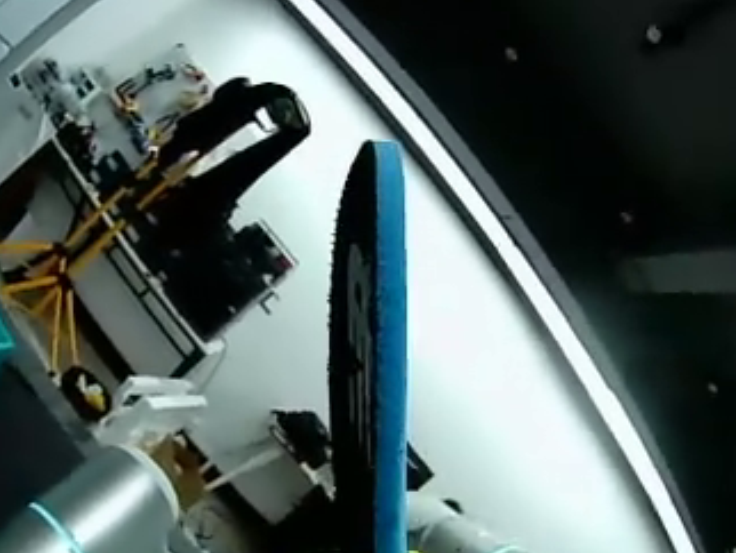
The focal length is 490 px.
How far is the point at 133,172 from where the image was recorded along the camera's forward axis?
2.520 metres

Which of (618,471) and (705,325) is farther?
(618,471)

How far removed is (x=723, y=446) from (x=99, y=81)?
216.43 inches

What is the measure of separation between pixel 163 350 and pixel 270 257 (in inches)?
37.66

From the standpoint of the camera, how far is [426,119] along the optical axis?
284.3 cm

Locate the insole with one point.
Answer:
[378,382]

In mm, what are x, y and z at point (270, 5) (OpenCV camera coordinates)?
(-746, -2099, 3230)

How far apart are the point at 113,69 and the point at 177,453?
8.864ft

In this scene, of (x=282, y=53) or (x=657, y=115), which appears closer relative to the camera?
(x=657, y=115)

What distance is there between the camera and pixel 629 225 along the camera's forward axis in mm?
2840

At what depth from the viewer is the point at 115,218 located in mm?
2431

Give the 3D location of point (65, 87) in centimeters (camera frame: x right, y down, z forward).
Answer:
(-198.4, -135.1, 258.3)

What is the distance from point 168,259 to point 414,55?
6.431ft

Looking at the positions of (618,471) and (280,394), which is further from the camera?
(618,471)

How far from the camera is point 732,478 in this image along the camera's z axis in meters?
2.948

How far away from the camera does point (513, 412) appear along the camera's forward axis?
3.249m

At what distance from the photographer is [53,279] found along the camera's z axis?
2.038m

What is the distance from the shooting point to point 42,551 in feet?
0.820
